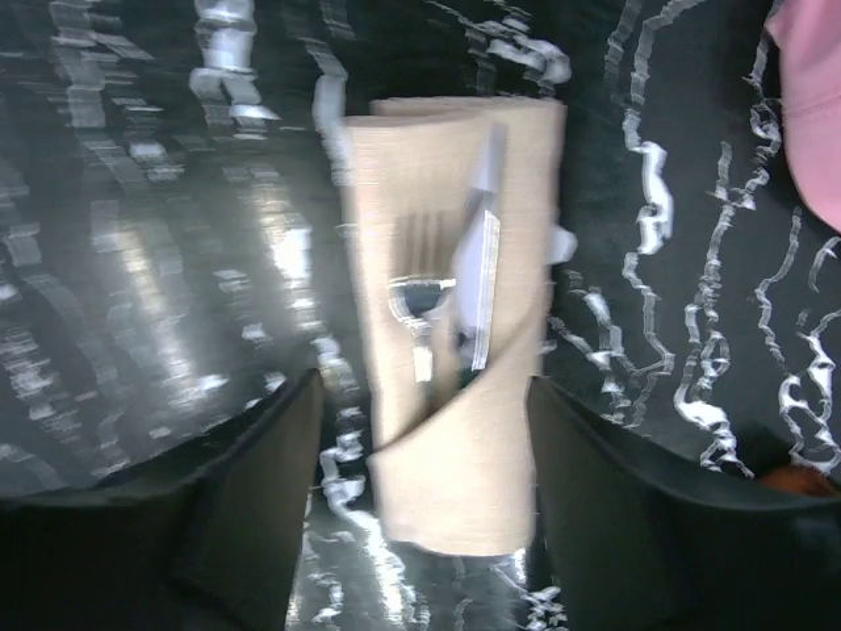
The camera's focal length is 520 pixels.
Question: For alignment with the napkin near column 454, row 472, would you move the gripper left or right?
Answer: right

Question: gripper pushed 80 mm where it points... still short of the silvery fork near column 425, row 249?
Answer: yep

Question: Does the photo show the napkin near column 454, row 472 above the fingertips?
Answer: nope

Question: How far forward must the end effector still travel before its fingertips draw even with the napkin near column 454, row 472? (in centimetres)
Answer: approximately 3.9 cm

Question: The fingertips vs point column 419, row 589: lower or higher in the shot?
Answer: higher

